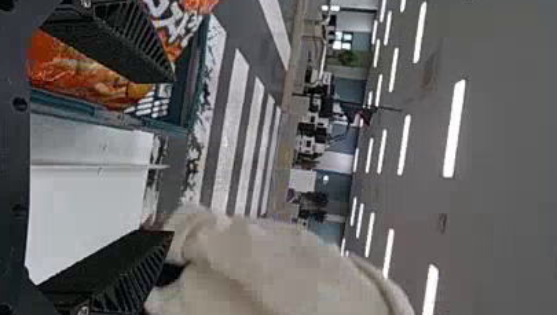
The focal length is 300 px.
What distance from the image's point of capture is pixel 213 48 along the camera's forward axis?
263.2 cm

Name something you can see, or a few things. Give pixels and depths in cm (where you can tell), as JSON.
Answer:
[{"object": "orange bag", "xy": [84, 72]}, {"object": "crate", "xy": [118, 117], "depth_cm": 31.2}]

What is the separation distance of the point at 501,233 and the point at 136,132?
10.029 ft

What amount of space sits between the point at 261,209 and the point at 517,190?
4.308 m

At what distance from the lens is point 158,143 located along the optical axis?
78.30 inches

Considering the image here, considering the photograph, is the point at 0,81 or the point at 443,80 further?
the point at 443,80

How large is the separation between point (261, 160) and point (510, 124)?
3.572 meters

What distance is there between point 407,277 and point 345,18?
490.93 inches

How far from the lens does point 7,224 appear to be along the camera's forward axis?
0.125m

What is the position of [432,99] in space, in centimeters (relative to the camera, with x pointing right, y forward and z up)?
(259.6, 499.0, 97.5)

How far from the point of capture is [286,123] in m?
7.039

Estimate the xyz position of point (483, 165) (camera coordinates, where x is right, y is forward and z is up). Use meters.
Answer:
(2.106, 3.034, -0.085)

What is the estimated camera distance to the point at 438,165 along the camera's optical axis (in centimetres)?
425.4

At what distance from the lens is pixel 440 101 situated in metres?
4.592

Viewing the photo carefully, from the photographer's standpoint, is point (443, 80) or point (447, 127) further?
point (443, 80)

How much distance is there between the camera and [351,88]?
13851 mm

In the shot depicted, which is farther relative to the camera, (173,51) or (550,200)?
(550,200)

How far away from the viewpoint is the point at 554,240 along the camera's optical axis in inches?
78.29
